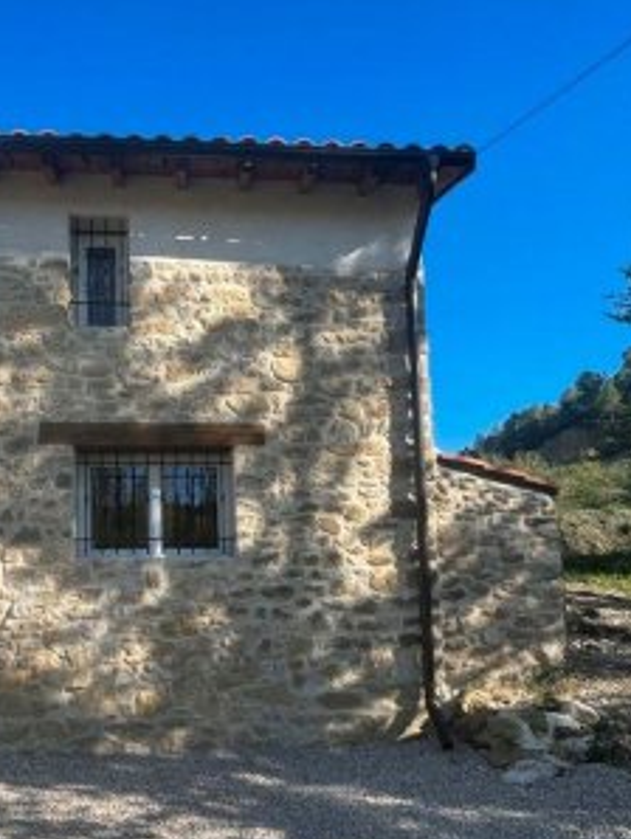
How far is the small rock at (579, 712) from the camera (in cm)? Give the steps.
Edges: (560, 701), (598, 722)
Actual size ≈ 36.0 cm
Size in pixels = √((598 − 560)² + (722 − 701)²) = 43 px
Focal length ≈ 850 px
Depth = focal length × actual size / size in pixels = 850 × 36.0 / 43 = 711.6 cm
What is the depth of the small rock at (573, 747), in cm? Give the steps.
Edges: (553, 751), (593, 744)
Actual size ≈ 30.7 cm
Size in pixels = √((593 − 553)² + (751 − 744)²) = 41 px
Depth = focal length × actual size / size in pixels = 850 × 30.7 / 41 = 636.5 cm
